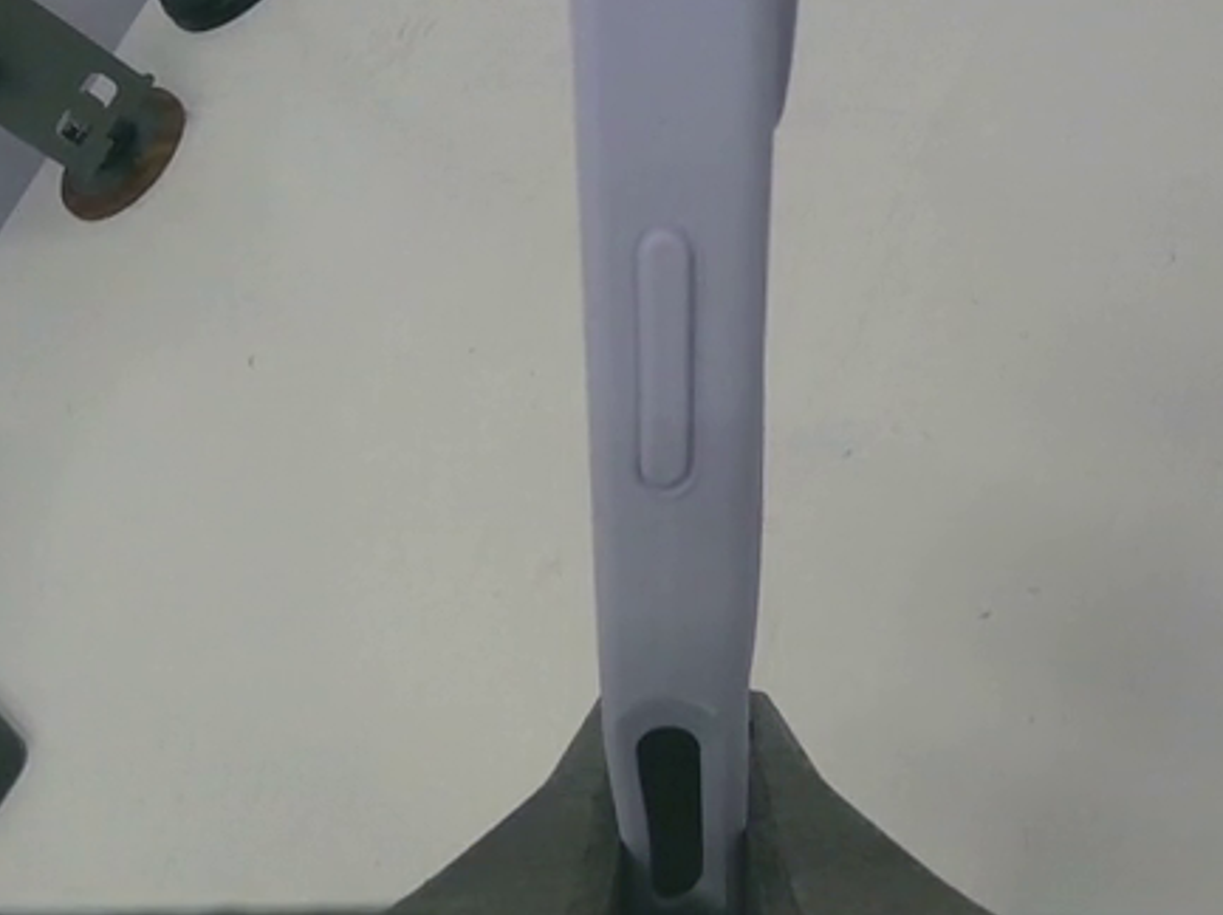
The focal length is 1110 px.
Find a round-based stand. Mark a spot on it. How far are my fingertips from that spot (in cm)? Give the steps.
Where the fingertips would meet: pixel (687, 715), depth ≈ 14.9 cm
Round-based stand: pixel (145, 148), depth ≈ 63.0 cm
Ahead = object depth − fingertip depth = 63.0 − 14.9 = 48.1 cm
Right of the fingertips ≈ -31.7 cm
Down from the fingertips ≈ -27.0 cm
Total distance = √(ahead² + right² + down²) = √(48.1² + (-31.7)² + (-27.0)²) = 63.6 cm
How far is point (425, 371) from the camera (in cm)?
48.7
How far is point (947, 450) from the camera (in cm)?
37.0
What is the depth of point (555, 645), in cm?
40.5
